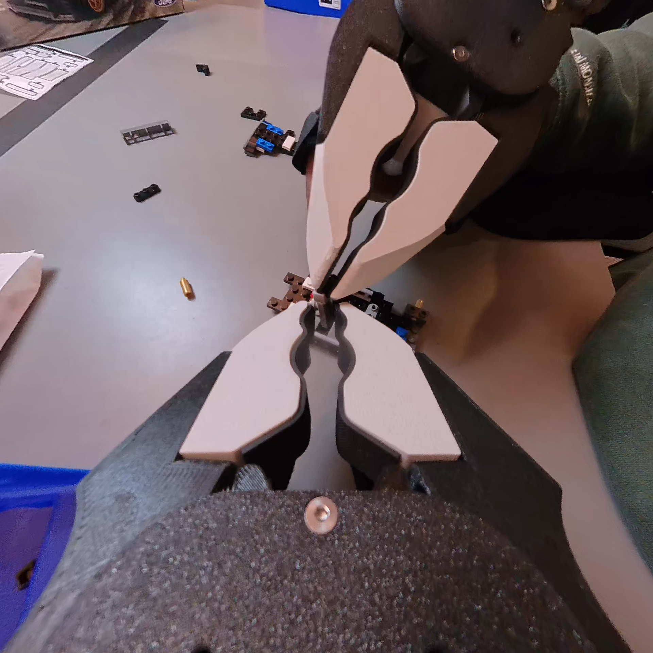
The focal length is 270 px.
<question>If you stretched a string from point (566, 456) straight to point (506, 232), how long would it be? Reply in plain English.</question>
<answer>It comes to 6.8 inches.</answer>
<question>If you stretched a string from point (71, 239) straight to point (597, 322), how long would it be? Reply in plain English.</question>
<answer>It comes to 15.6 inches.</answer>
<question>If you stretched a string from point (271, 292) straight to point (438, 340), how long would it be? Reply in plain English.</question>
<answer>It comes to 4.9 inches.</answer>
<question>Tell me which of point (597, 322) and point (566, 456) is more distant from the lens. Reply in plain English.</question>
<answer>Point (597, 322) is more distant.</answer>
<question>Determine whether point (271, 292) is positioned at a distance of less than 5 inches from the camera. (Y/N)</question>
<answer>N</answer>
